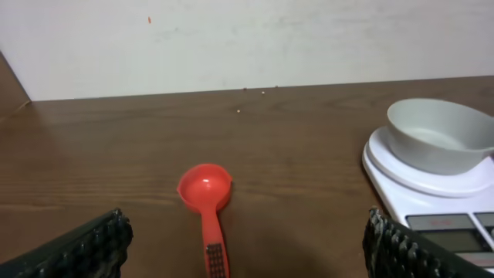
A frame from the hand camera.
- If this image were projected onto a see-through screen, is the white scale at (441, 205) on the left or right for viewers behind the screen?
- Left
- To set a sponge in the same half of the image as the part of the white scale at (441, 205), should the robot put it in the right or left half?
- Right
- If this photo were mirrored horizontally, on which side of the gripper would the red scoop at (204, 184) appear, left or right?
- Right
